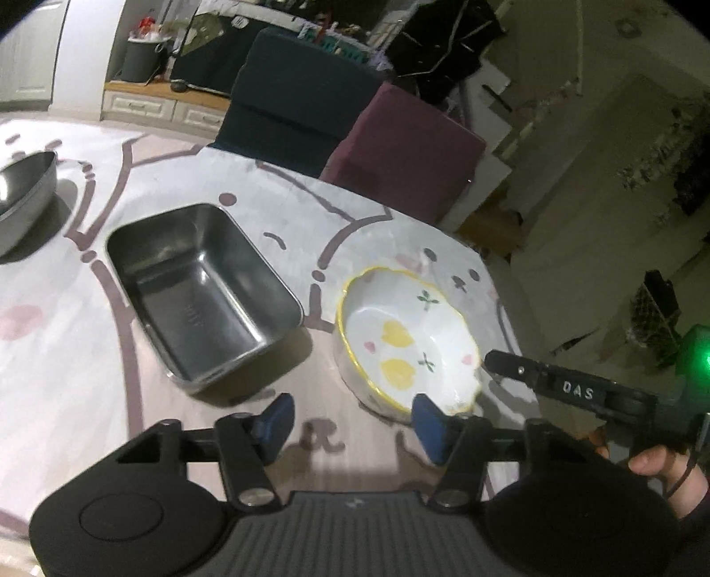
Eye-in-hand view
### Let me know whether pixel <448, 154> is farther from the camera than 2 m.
No.

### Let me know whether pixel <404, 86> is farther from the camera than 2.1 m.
No.

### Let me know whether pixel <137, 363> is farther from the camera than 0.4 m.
No.

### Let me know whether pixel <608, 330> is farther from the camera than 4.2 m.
No.

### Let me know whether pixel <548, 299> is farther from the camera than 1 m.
Yes.

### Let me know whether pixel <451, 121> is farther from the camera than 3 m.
No.

